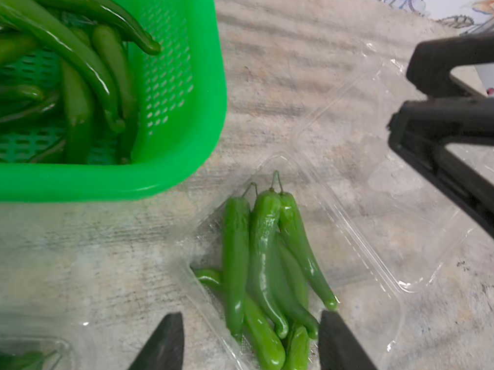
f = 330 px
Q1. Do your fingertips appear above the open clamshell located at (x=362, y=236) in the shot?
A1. no

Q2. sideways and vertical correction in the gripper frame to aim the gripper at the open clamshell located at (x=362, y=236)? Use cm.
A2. right 11.6 cm / down 15.0 cm

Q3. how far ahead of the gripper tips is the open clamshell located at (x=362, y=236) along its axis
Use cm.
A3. 20.9 cm

